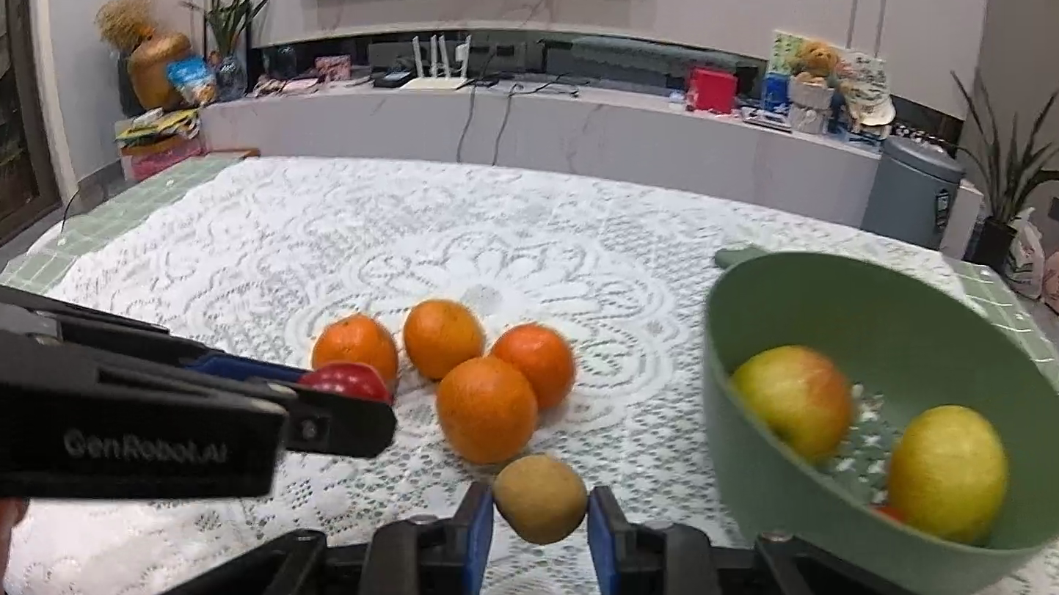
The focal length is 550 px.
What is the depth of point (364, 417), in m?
0.15
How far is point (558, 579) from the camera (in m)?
0.21
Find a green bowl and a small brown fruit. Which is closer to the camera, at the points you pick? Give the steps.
Green bowl: pixel (896, 322), depth ≈ 27.0 cm
Small brown fruit: pixel (540, 499), depth ≈ 14.0 cm
Compare the depths: 14.0 < 27.0
Answer: small brown fruit
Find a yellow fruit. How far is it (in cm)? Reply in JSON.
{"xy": [947, 473], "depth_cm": 18.7}
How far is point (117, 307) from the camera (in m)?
0.36
